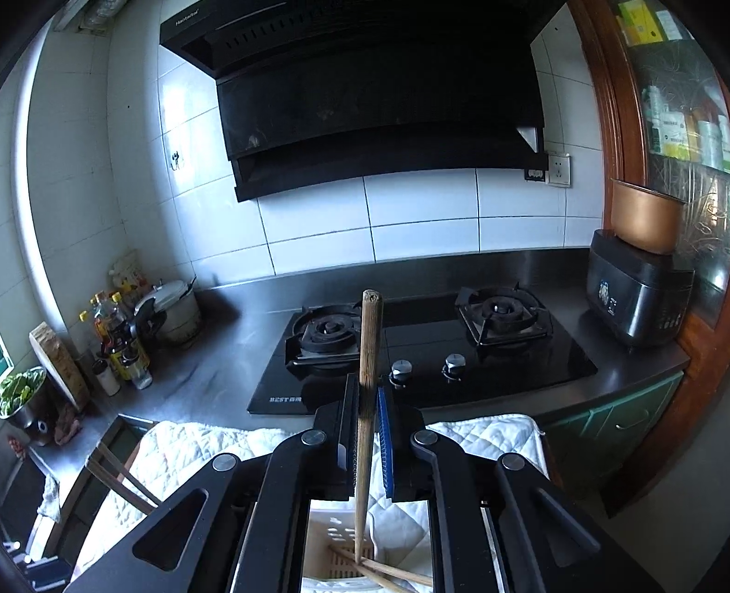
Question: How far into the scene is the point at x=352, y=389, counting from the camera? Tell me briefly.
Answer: 106mm from the camera.

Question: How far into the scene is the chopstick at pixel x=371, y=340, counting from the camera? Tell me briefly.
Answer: 105mm from the camera.

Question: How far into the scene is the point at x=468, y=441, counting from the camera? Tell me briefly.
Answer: 366mm from the camera.

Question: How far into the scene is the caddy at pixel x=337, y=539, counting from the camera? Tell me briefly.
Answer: 212mm from the camera.

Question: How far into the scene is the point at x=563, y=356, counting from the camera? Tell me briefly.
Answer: 507mm from the camera.

